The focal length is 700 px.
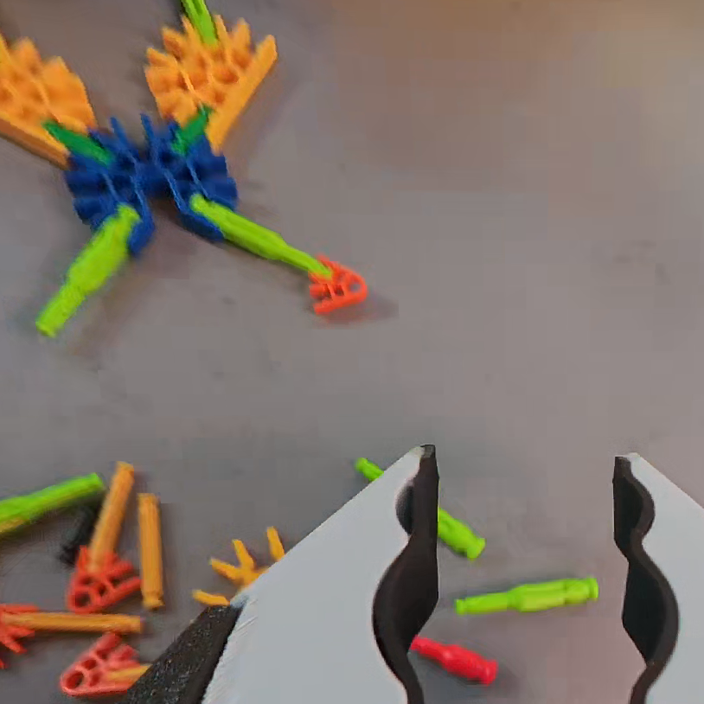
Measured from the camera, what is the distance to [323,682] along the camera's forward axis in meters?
0.079

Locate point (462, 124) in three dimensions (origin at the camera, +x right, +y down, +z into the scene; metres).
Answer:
(0.037, -0.064, 0.231)

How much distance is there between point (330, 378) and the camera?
0.192m

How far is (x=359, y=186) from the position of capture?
0.219 m

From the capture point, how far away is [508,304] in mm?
204

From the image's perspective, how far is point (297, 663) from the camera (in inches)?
3.25

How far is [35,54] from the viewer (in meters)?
0.224

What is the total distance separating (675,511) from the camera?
0.103m

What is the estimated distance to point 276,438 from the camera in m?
0.183

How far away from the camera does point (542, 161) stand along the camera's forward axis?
0.747 feet
